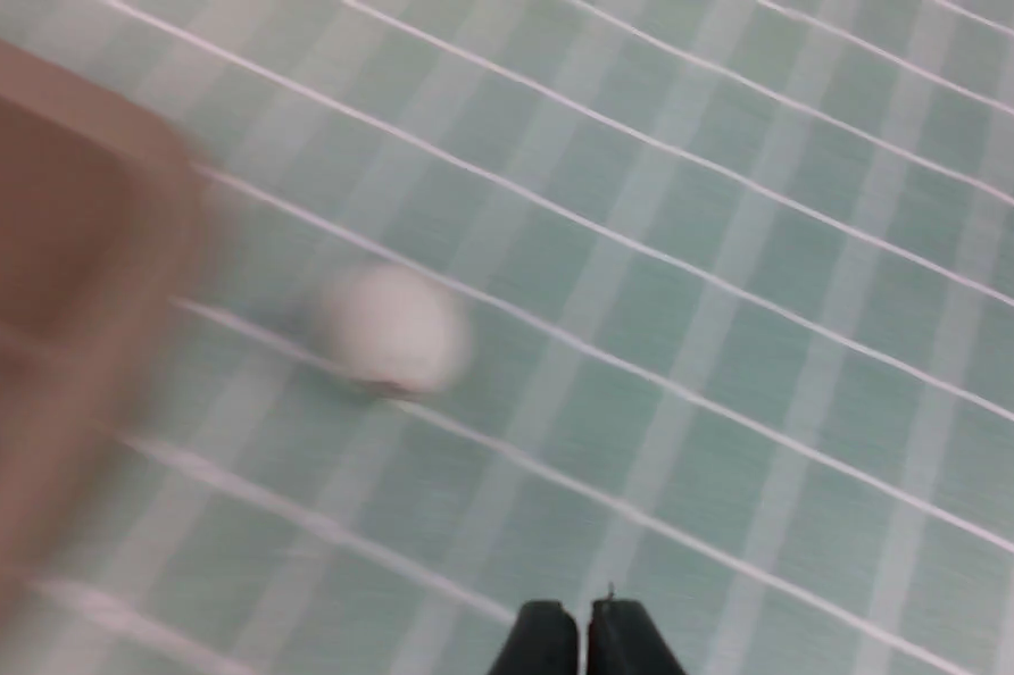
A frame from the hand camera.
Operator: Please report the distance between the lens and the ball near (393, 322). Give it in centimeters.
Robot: 32.6 centimeters
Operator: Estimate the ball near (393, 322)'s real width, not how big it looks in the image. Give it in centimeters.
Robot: 5.2 centimeters
